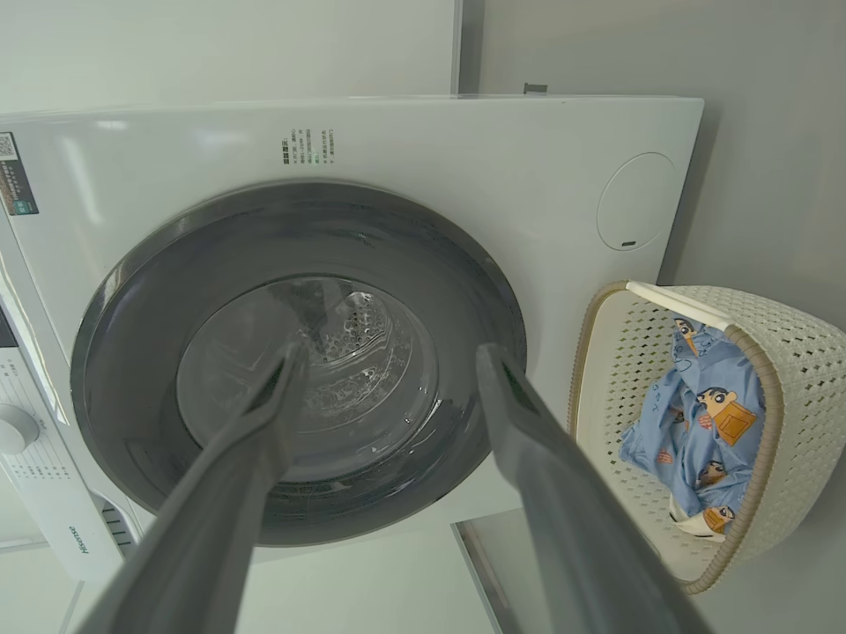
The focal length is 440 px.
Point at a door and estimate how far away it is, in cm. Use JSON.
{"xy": [139, 352], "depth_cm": 39.0}
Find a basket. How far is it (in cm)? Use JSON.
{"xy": [819, 369], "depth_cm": 30.6}
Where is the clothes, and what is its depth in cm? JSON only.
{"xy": [693, 423], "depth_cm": 42.1}
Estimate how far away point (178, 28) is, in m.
0.777
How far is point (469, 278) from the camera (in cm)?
40.5
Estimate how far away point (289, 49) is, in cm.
82.1
